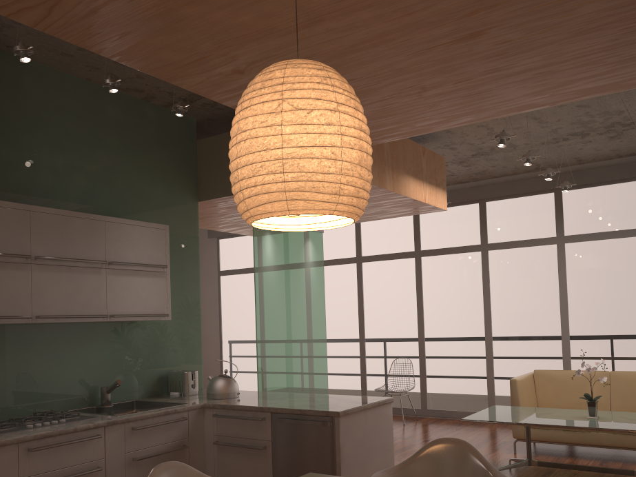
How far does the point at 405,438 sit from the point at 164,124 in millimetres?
4609

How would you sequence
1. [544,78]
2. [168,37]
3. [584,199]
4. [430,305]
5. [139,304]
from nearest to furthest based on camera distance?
[168,37], [544,78], [139,304], [584,199], [430,305]

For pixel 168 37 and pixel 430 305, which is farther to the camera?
pixel 430 305

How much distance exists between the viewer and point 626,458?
5.93 m

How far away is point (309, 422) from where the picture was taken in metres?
3.90

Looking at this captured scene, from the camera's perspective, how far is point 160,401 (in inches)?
181

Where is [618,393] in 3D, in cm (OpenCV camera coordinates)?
(320, 165, 636)

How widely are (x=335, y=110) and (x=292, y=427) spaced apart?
2854mm

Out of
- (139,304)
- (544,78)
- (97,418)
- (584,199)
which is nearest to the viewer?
(544,78)

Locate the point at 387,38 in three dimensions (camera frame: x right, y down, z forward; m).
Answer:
(0.33, -0.93, 2.96)

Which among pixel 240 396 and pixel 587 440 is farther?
pixel 587 440

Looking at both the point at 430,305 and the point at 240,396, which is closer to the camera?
the point at 240,396

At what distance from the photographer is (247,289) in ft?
36.1

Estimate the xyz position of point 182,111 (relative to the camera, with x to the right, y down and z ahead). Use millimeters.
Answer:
(-945, -879, 4335)

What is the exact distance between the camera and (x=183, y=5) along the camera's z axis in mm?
2595

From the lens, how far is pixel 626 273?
299 inches

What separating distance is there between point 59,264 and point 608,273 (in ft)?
21.4

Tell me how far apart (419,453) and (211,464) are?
6.43 feet

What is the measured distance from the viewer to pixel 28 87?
4.39m

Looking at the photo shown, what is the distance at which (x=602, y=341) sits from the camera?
765 centimetres

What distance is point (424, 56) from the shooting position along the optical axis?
3.17 metres

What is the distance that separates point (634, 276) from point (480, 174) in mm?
2325

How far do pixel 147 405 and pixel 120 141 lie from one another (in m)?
2.13
